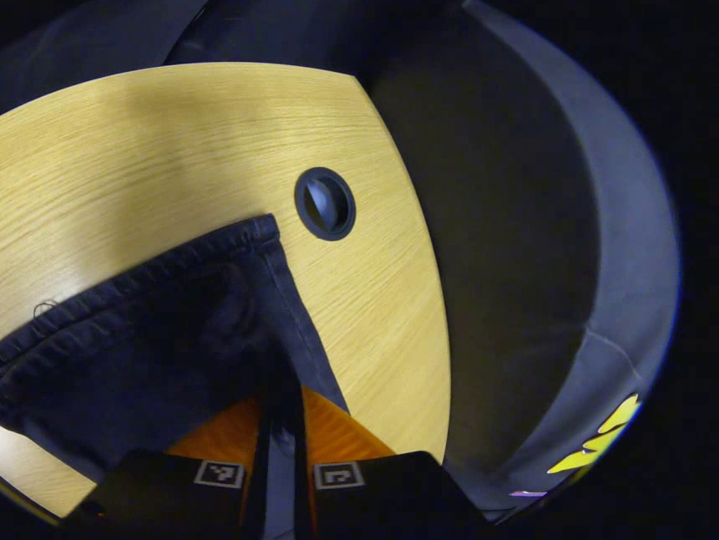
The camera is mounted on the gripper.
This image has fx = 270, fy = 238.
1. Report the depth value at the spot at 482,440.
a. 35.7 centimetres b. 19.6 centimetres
a. 35.7 centimetres
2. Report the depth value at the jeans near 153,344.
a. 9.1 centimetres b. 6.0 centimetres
a. 9.1 centimetres
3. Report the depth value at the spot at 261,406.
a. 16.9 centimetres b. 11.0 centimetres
b. 11.0 centimetres
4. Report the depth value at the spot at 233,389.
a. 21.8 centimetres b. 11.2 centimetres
b. 11.2 centimetres
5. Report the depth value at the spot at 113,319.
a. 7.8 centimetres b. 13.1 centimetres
a. 7.8 centimetres
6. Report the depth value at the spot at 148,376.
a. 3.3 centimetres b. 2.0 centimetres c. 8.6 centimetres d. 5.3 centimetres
c. 8.6 centimetres
